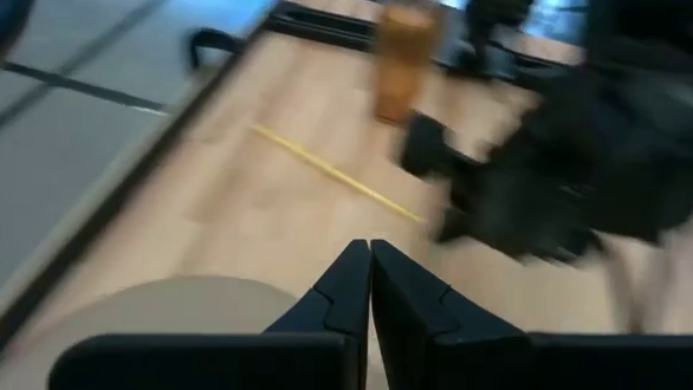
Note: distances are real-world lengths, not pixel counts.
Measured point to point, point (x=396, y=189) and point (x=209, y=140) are 25 centimetres apart.
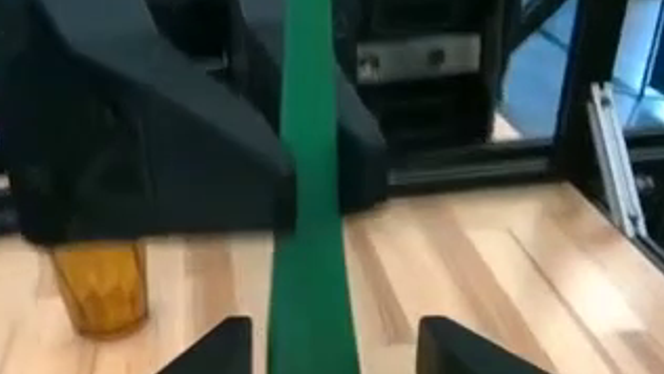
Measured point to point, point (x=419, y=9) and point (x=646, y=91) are 347 centimetres apart.
